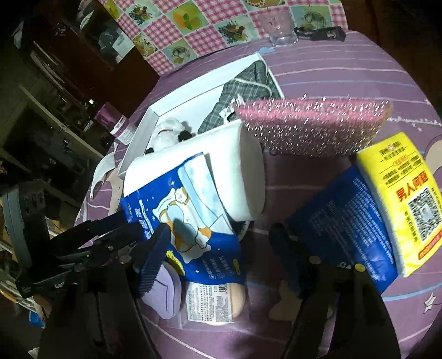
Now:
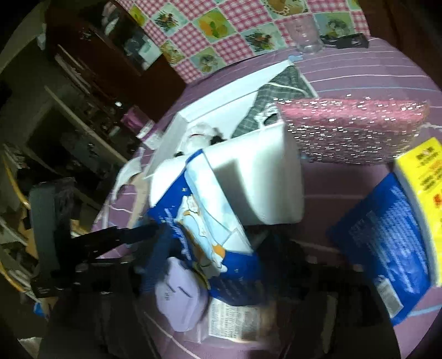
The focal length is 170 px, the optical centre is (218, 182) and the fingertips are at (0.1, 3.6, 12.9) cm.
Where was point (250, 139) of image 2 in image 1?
[211, 137]
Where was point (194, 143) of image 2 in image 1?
[162, 139]
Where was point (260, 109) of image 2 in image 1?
[225, 105]
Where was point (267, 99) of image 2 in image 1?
[232, 94]
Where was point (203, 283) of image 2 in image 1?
[176, 270]
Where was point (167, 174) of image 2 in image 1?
[136, 171]
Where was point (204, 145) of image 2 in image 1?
[172, 141]
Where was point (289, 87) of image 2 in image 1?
[253, 84]
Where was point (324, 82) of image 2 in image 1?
[292, 75]
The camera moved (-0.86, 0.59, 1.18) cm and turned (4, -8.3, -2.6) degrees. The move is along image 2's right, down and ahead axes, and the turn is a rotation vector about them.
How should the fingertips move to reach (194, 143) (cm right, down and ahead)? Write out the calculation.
In image 1: (162, 139)
Lens distortion: small
Corrected for the turn = (162, 139) rotated by (-4, 8.3, 2.6) degrees = (190, 151)
Shift in y = 151 - 143 = 8 px, too small to triangulate
Depth by eye ~ 21.6 cm
Right of the camera ~ -3.2 cm
Down from the camera ~ -5.0 cm
Offset = (right, down, depth) - fingertips = (-3.2, -5.0, 21.6) - (0.1, 3.6, 12.9) = (-3.3, -8.6, 8.7) cm
Would closing now pinch that exact spot? no
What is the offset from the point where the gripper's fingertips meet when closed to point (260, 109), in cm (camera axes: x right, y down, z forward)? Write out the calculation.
In image 1: (225, 105)
Lens distortion: small
Corrected for the turn = (225, 105) rotated by (-4, 8.3, 2.6) degrees = (253, 119)
Shift in y = 119 - 109 = 10 px
Pixels from centre = 119 - 182 = -63 px
Depth = (focal length * move down - pixels from centre * move ahead) / shift = (170 * 0.59 - (-63) * 1.18) / 10 = (100.3 - (-74.34)) / 10 = 174.64 / 10 = 17.5 cm
Right of the camera ~ 4.7 cm
Down from the camera ~ -8.1 cm
Offset = (right, down, depth) - fingertips = (4.7, -8.1, 17.5) - (0.1, 3.6, 12.9) = (4.6, -11.7, 4.6) cm
Would closing now pinch that exact spot? no
